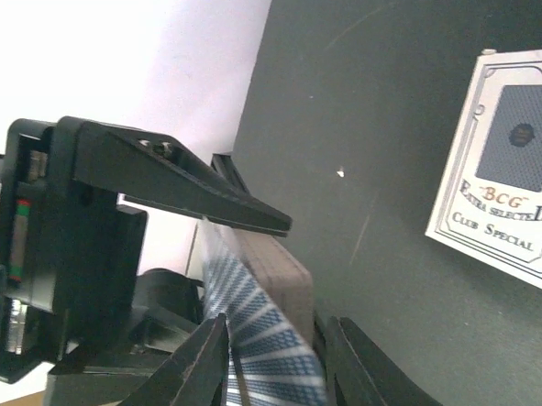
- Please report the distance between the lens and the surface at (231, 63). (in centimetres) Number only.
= 53
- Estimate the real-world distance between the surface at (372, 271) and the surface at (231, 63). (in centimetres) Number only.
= 40
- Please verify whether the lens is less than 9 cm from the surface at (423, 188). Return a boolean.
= False
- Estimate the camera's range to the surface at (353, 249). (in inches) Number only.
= 10
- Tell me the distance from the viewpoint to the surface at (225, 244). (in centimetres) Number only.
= 13
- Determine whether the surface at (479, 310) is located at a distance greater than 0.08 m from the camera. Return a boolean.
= True
